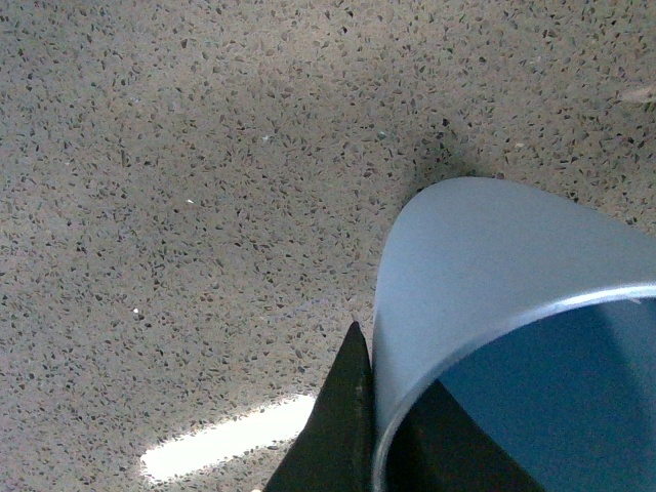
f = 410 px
The surface at x=462, y=271 has a depth from the camera of 7.8 cm.
In this image, the depth of the surface at x=630, y=38 is roughly 15.1 cm.
Seen from the camera, the surface at x=614, y=31 lies at a depth of 15.1 cm.
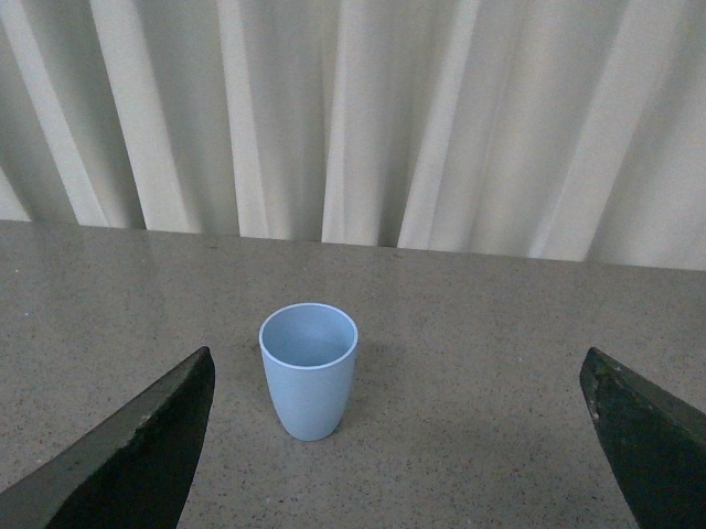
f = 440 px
The surface at x=311, y=76 has a depth from the camera of 58.5 cm.
In this image, the depth of the surface at x=201, y=44 is roughly 55.9 cm.
Seen from the camera, the surface at x=665, y=317 lies at a depth of 55.5 cm.
